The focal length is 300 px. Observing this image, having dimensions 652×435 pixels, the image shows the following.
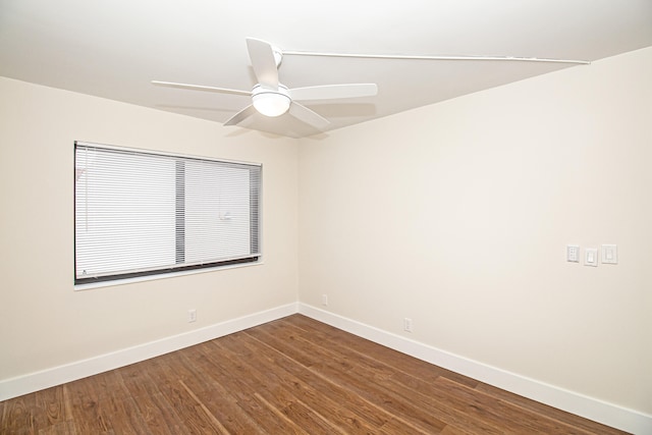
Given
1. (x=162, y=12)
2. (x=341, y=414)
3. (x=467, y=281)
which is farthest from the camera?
(x=467, y=281)

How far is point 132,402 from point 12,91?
2.65 metres

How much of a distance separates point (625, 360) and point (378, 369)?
1799 millimetres

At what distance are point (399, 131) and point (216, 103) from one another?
1889mm

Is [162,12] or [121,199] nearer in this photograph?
[162,12]

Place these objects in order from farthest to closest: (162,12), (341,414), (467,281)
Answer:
(467,281), (341,414), (162,12)

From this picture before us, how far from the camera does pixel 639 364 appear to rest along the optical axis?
202cm

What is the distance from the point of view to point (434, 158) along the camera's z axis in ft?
9.79

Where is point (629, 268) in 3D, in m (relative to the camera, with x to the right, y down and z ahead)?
(2.03, 0.34, 2.04)

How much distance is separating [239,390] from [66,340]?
63.1 inches

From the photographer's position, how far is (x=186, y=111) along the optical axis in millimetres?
3188

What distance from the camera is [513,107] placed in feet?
8.14

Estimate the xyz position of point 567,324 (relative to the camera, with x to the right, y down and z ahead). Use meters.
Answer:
(1.80, 0.80, 2.26)

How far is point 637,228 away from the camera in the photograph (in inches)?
78.8

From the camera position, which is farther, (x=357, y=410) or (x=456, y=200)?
(x=456, y=200)

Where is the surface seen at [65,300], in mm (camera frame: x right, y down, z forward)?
(-2290, 726, 2674)

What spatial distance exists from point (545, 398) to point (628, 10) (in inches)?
102

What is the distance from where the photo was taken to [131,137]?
2.98 m

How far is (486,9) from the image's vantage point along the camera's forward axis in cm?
159

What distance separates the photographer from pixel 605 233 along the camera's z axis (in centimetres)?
211

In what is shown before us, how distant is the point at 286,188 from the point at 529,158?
2894 millimetres

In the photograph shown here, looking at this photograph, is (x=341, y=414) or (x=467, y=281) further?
(x=467, y=281)

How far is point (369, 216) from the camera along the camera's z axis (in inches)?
140
